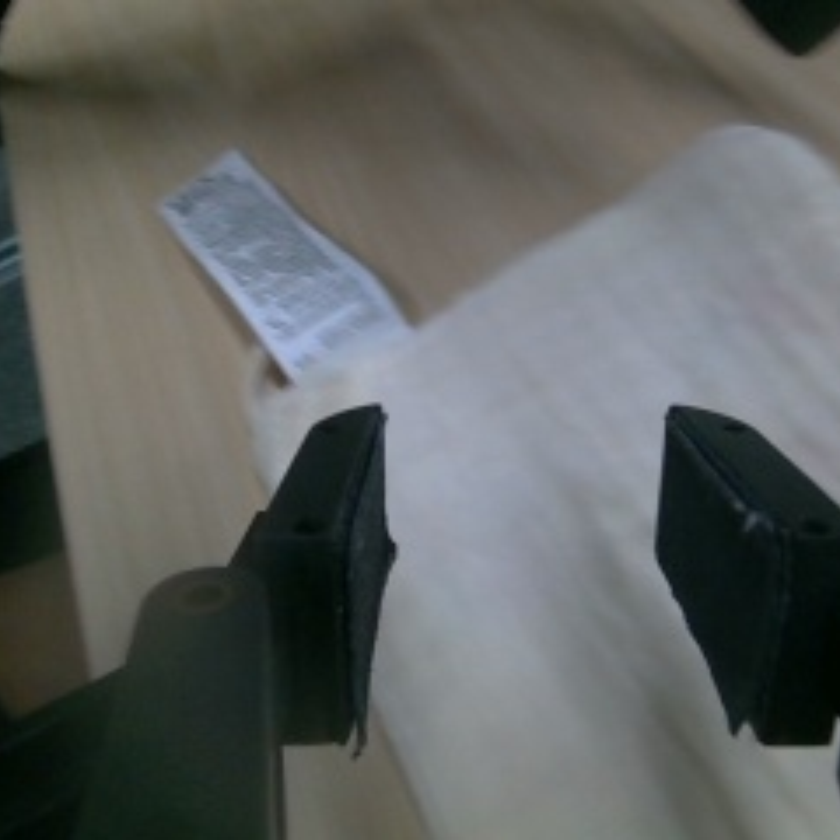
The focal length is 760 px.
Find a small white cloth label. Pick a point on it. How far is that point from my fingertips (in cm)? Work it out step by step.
Where the fingertips would meet: at (516, 477), depth ≈ 11.2 cm
Small white cloth label: at (278, 292), depth ≈ 18.8 cm
Ahead = object depth - fingertip depth = 18.8 - 11.2 = 7.6 cm
Right of the fingertips ≈ -5.3 cm
Down from the fingertips ≈ -4.0 cm
Straight-line distance = sqrt(ahead^2 + right^2 + down^2) = sqrt(7.6^2 + (-5.3)^2 + (-4.0)^2) = 10.1 cm
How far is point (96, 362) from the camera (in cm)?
19.1
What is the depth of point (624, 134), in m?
0.193
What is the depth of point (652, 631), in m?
0.137
